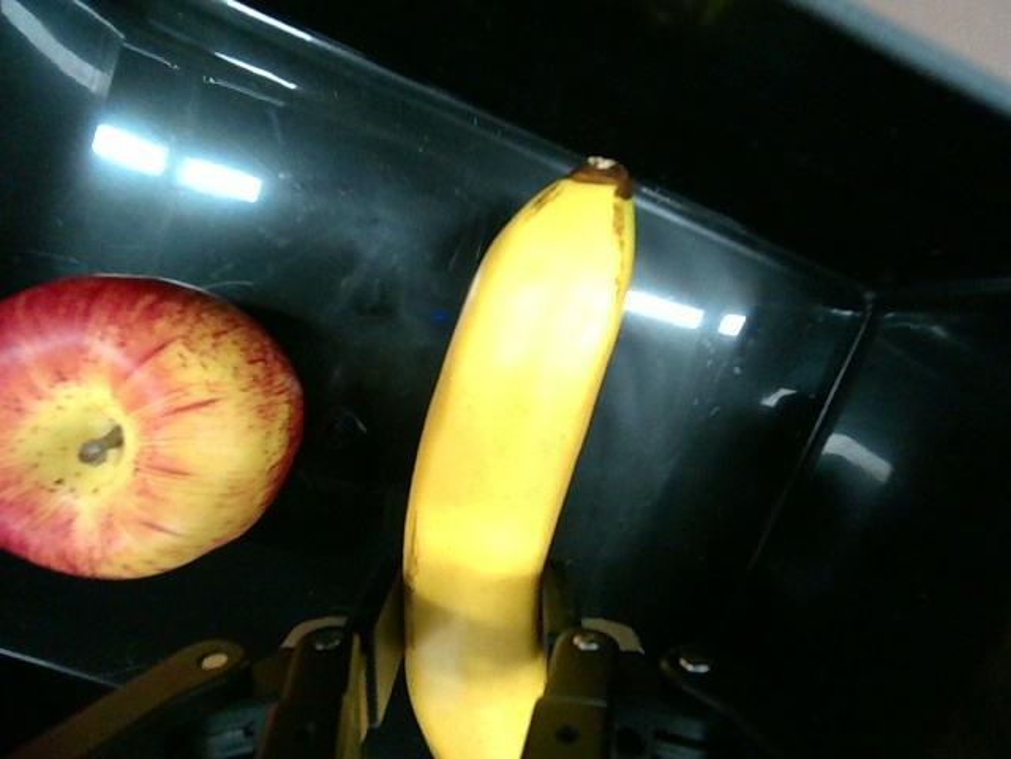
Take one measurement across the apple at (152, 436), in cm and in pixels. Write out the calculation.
Actual size ≈ 6.5 cm
Edges: (152, 280), (152, 574)
Size in the image = 574 − 280 = 294 px
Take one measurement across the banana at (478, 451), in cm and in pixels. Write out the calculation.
Actual size ≈ 3.5 cm
Edges: (420, 439), (573, 471)
Size in the image = √((573 − 420)² + (471 − 439)²) = 156 px
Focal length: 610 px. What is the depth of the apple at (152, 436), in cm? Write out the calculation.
Distance = focal length × actual size ÷ size in the image = 610 × 6.5 ÷ 294 = 13.5 cm
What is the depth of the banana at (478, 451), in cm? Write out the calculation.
Distance = focal length × actual size ÷ size in the image = 610 × 3.5 ÷ 156 = 13.7 cm
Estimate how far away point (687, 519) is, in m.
0.210
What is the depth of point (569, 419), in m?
0.130
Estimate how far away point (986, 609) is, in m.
0.144
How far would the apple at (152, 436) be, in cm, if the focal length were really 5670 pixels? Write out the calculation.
Distance = focal length × actual size ÷ size in the image = 5670 × 6.5 ÷ 294 = 125.4 cm
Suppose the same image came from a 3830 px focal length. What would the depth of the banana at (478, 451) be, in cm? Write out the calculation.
Distance = focal length × actual size ÷ size in the image = 3830 × 3.5 ÷ 156 = 85.9 cm
